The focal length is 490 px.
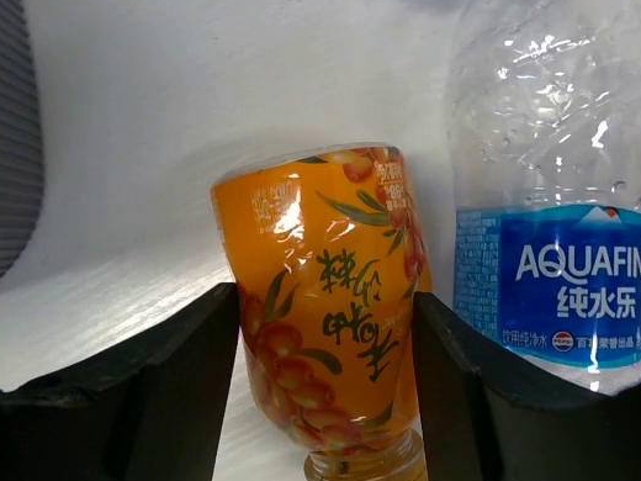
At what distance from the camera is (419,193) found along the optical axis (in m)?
0.18

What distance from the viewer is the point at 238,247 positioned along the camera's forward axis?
13.6 cm

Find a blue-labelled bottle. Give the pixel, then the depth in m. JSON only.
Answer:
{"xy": [566, 194], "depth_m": 0.125}

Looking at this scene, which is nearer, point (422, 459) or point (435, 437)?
point (435, 437)

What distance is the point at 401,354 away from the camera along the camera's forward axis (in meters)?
0.14

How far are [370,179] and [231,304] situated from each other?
2.06 inches

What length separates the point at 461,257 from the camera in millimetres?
146

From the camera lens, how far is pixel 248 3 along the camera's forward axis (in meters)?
0.19

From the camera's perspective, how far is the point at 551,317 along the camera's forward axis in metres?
0.12

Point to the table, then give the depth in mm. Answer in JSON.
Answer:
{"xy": [134, 133], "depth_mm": 194}

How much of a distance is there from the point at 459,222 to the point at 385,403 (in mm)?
60

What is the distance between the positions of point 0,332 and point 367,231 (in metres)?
0.16

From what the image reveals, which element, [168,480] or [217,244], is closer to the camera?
[168,480]

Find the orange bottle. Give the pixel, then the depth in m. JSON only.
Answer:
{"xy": [321, 243], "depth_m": 0.126}

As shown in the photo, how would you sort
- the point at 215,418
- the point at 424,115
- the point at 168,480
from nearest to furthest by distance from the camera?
the point at 168,480 → the point at 215,418 → the point at 424,115

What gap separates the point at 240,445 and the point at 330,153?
121 millimetres

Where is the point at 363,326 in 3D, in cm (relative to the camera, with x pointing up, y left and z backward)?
(-2.3, -1.1, -12.9)

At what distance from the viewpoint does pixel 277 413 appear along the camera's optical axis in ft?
0.45

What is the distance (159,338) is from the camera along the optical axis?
10.1cm

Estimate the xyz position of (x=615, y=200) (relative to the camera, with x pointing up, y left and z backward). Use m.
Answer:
(0.011, -0.078, -0.123)
